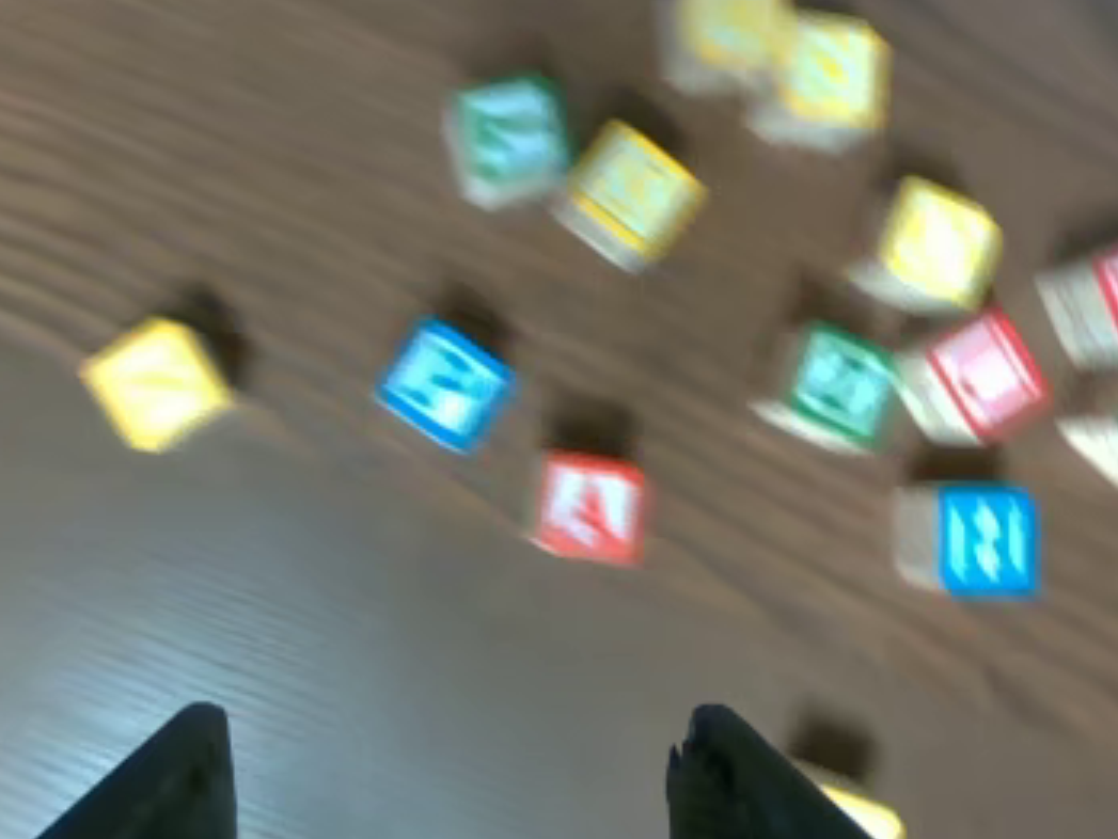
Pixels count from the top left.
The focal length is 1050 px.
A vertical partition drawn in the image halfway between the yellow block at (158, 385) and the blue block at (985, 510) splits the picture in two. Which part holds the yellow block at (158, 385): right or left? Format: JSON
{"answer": "left"}

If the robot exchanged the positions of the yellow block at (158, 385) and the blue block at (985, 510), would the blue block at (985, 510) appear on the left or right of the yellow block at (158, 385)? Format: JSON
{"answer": "left"}

